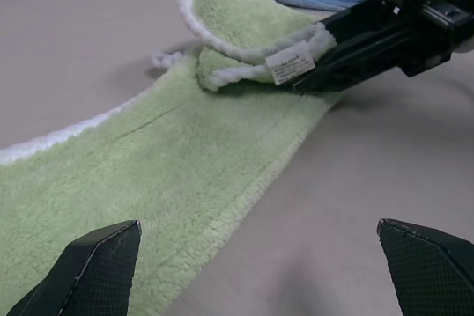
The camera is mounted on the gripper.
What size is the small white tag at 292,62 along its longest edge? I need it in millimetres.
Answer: 24
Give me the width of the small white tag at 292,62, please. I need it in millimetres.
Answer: 16
